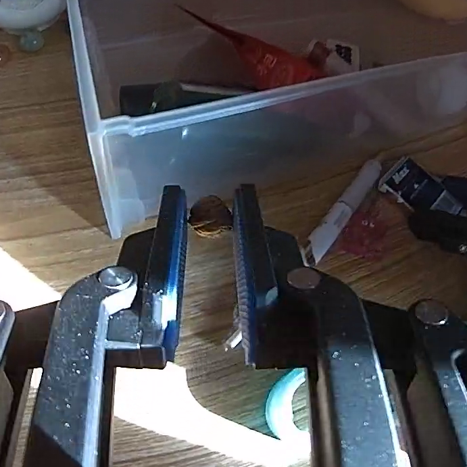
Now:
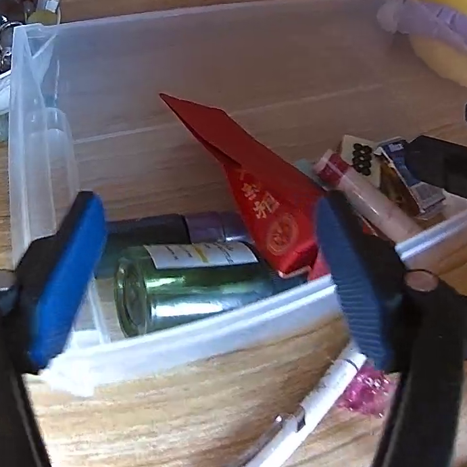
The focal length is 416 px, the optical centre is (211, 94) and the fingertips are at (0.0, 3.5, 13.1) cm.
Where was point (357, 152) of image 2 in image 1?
[339, 50]
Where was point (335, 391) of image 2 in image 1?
[337, 227]
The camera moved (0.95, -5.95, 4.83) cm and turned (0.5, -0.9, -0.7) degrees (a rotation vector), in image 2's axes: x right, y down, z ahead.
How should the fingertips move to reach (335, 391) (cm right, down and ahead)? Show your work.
In image 1: (337, 227)
Lens distortion: too large to triangulate
Depth by eye: about 13.8 cm
Right of the camera: about 5.3 cm
Down from the camera: about 12.7 cm
From the fingertips = (right, down, depth) - fingertips = (5.3, 12.7, 13.8) - (0.0, 3.5, 13.1) = (5.3, 9.2, 0.7) cm
Between the fingers? no
